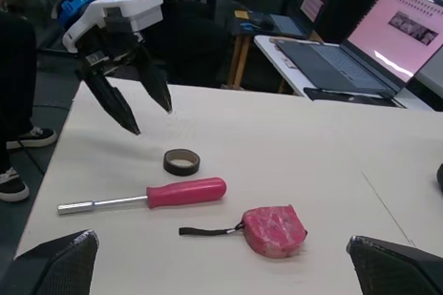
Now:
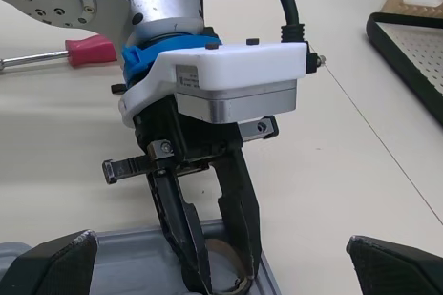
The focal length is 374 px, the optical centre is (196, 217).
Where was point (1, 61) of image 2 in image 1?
[92, 204]
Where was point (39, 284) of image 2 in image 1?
on the gripper
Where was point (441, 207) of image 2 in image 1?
out of view
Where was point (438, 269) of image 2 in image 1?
on the gripper
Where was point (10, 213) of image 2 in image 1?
out of view
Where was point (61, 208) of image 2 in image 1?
out of view
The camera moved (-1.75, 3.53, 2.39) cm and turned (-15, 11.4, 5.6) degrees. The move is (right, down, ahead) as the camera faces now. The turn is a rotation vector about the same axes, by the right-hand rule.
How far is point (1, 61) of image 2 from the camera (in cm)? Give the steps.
Same point in image 1: (92, 204)
Lens distortion: small
Corrected for the turn = (92, 204) rotated by (15, -11.4, -5.6) degrees = (-7, 113)
Disparity in y = 113 - 61 = 52 px
Pixels from centre = 113 - 217 = -104 px
Depth = (focal length * move down - pixels from centre * move ahead) / disparity = (374 * 3.53 - (-104) * 2.39) / 52 = (1320.22 - (-248.56)) / 52 = 1568.78 / 52 = 30.2 cm
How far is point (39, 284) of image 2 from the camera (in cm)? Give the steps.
Same point in image 1: it moves with the camera, so can't triangulate
Depth: about 6.7 cm
